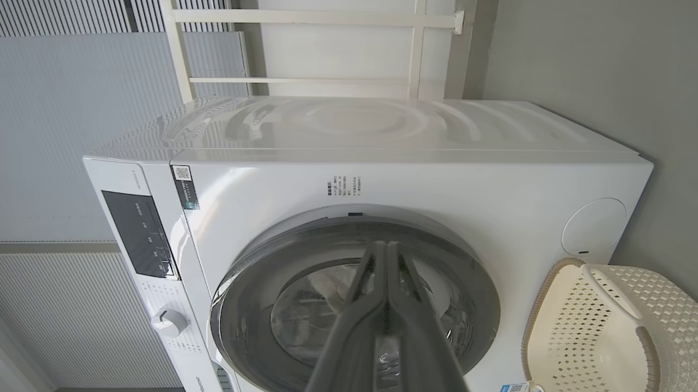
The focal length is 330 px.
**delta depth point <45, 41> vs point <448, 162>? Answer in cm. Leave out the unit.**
68.1

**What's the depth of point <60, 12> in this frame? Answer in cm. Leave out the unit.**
106.6

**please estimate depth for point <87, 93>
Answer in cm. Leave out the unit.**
117.7

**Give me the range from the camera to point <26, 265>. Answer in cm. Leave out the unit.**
149.7

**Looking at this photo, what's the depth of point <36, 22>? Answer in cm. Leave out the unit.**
107.9

